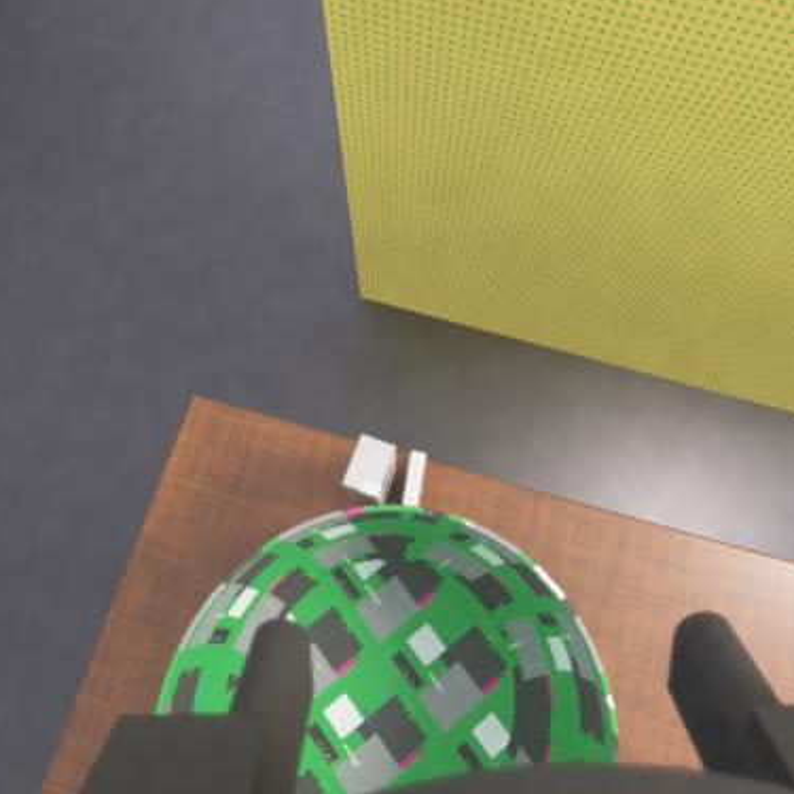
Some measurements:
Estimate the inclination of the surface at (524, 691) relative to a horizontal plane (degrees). About 59°
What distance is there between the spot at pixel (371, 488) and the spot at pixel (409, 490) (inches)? About 2.5 in
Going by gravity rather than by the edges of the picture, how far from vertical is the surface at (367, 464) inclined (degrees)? About 90°
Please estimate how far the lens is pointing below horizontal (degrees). About 77°
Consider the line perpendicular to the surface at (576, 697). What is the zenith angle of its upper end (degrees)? About 81°
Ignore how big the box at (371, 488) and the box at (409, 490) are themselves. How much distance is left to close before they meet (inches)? About 0.3 in
